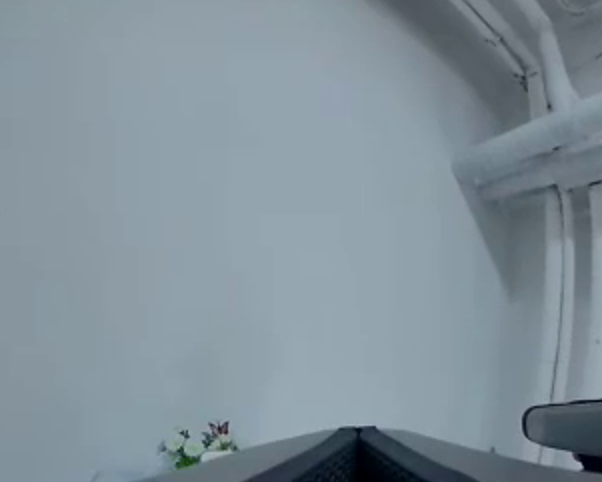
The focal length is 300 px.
Query: For this image, determine the depth of the spot at (423, 257).
Result: 102.8 cm
Query: For the spot at (491, 297) and the spot at (569, 313), how much farther from the camera is the first?
Result: 36.0 cm
Query: What's the camera depth reading for the spot at (263, 349)?
Result: 72.5 cm
Query: distance from the spot at (151, 145) to the spot at (491, 297)?
Result: 139.6 cm
Query: Is the spot at (151, 145) set back farther from the camera than the spot at (353, 219)? (Y/N)
Result: N
Query: Estimate the camera's range to the spot at (435, 305).
Result: 101.1 cm
